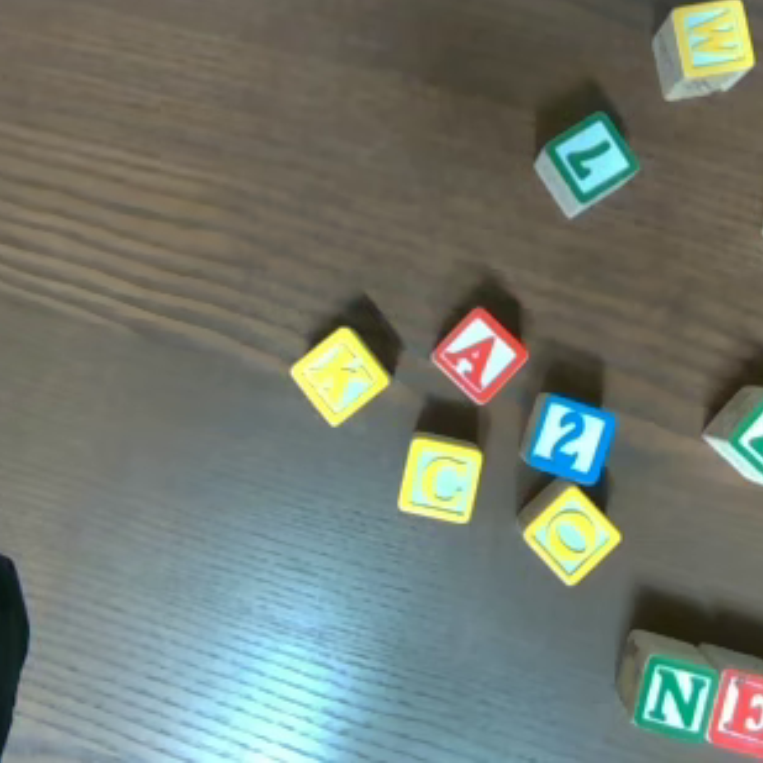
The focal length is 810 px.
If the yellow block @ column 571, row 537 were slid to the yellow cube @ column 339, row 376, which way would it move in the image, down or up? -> up
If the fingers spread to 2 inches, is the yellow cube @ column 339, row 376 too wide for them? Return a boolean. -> false
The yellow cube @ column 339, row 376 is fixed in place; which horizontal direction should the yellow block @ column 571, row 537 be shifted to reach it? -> left
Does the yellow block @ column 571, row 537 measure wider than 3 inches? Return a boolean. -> false
